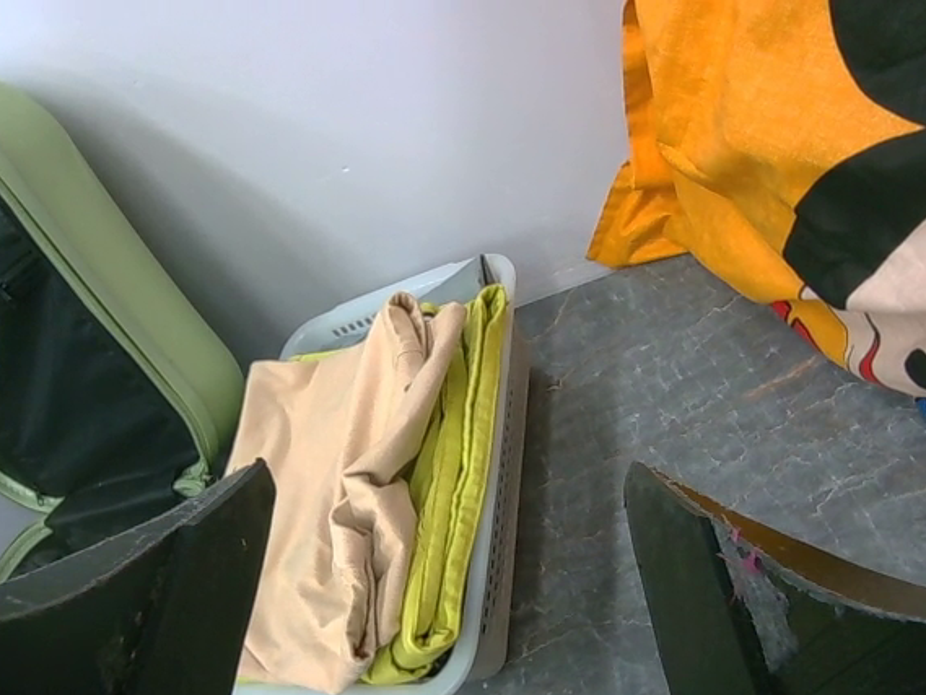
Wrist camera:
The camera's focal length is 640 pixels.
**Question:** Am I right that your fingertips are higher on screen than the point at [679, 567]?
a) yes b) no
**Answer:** a) yes

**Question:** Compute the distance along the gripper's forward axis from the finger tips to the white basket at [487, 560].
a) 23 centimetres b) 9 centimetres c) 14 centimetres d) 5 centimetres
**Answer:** b) 9 centimetres

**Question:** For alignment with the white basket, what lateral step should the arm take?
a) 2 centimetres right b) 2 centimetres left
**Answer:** a) 2 centimetres right

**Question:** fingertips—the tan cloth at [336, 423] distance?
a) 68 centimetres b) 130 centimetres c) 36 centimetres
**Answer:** c) 36 centimetres

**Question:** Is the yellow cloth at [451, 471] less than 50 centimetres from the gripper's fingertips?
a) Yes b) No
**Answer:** a) Yes

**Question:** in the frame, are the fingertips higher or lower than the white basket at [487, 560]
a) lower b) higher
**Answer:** b) higher

